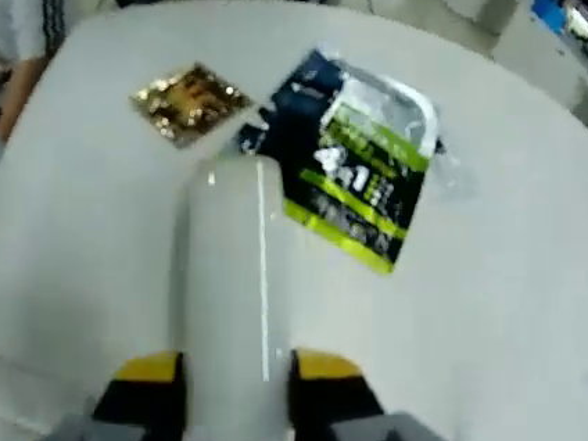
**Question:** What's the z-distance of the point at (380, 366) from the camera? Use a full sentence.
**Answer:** Relative to the camera, the point at (380, 366) sits at a depth of 13.4 cm.

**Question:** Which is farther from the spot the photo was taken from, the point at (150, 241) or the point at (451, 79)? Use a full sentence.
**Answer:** Of the point at (150, 241) and the point at (451, 79), the more remote from the camera is the point at (451, 79).

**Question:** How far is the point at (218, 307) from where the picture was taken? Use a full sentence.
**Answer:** The point at (218, 307) sits 9.3 cm from the camera.

